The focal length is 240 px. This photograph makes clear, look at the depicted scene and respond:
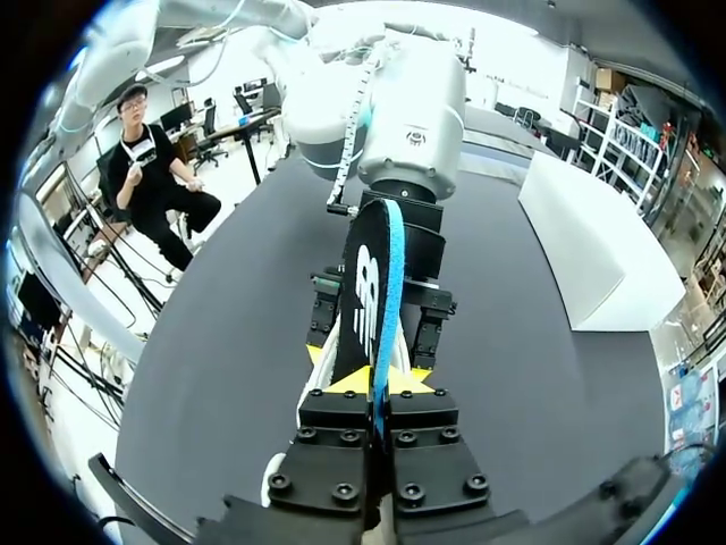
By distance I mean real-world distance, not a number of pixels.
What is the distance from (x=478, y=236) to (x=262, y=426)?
1.441ft

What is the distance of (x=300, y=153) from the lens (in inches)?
26.46

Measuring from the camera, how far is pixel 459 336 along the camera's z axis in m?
0.281

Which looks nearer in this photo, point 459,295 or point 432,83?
point 432,83

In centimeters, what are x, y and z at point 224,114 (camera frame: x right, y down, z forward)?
(-314.4, -333.3, 315.4)

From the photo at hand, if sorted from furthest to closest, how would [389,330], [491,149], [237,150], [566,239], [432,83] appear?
1. [237,150]
2. [491,149]
3. [566,239]
4. [432,83]
5. [389,330]

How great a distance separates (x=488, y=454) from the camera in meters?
0.185

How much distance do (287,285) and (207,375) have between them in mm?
175

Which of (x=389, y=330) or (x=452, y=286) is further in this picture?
(x=452, y=286)

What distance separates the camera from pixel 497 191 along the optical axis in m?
0.528

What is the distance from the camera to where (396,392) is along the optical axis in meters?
0.085

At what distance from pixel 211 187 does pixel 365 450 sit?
323.4 cm

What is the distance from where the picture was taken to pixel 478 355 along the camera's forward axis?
0.863 feet

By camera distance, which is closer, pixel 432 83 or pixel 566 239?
pixel 432 83

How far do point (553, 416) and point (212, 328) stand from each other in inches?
18.49

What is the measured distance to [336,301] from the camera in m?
0.216

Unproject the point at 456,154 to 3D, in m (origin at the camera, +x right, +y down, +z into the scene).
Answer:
(0.070, -0.113, 0.188)

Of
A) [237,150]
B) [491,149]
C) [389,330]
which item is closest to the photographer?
[389,330]

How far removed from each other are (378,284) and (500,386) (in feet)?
0.769

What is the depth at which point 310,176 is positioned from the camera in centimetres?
55.0

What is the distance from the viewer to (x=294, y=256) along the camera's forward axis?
36.6cm

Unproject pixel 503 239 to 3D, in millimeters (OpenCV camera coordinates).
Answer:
(233, -77, 405)

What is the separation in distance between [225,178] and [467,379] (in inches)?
128.48
